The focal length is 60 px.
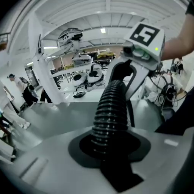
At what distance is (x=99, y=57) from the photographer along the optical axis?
0.798 meters

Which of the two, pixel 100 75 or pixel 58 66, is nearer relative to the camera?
pixel 100 75

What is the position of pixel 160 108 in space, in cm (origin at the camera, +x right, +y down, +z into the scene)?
(122.6, 23.5, 68.8)

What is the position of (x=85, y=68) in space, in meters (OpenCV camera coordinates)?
(-0.206, -0.465, 0.891)

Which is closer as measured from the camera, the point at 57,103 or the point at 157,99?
the point at 157,99

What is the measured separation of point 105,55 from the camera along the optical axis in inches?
29.33

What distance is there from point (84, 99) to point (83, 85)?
56.7cm

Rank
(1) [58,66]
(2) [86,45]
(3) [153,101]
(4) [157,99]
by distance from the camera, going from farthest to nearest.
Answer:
1. (1) [58,66]
2. (2) [86,45]
3. (3) [153,101]
4. (4) [157,99]

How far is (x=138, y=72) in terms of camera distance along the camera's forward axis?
0.107m

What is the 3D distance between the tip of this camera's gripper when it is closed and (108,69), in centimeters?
14.7

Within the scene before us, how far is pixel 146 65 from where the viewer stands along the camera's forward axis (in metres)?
0.091

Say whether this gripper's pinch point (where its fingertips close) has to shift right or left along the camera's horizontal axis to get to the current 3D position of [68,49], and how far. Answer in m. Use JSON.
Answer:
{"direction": "left", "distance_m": 0.475}

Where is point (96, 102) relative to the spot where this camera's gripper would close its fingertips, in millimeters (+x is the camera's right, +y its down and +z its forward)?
(-34, 72, 1119)

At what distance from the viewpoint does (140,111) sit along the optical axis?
84.0 centimetres

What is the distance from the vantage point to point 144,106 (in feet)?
2.900

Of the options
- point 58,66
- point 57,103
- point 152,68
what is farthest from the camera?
point 58,66

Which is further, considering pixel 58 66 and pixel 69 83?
pixel 58 66

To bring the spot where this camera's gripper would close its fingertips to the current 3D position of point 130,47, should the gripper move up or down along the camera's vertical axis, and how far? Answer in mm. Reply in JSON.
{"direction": "up", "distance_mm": 167}

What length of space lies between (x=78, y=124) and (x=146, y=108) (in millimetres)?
1277

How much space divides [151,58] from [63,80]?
19.399 ft

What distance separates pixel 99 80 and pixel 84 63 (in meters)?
0.510

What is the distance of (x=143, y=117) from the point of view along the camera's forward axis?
28.41 inches

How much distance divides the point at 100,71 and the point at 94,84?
0.327 metres

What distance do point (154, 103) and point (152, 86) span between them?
368mm

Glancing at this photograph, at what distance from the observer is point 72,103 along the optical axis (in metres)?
1.361

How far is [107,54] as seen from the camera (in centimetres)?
72.8

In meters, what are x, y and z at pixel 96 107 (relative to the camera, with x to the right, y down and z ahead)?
(-0.021, 0.212, 1.121)
